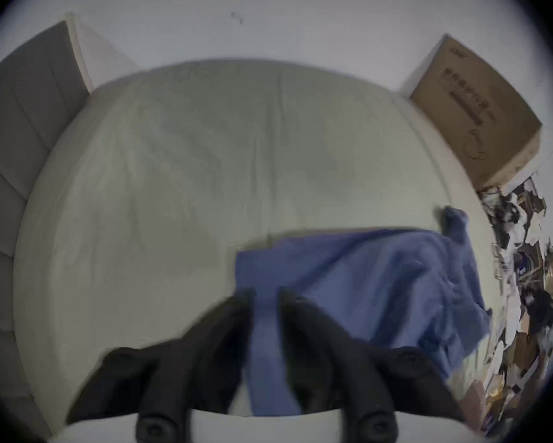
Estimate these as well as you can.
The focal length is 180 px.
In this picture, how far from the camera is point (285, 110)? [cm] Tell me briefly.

From where the picture was taken, point (285, 110) is about 33.6 cm away.

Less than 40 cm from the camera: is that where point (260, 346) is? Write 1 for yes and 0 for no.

1

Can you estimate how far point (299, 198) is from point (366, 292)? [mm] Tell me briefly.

As the crow flies, point (366, 292) to point (299, 198) is 155 mm.

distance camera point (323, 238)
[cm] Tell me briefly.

From where the picture was taken, point (323, 238) is about 23.2 cm away.

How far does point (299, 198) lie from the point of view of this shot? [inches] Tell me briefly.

The z-distance from the camera to point (299, 198) is 10.0 in.

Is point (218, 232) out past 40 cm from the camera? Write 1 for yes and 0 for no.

0

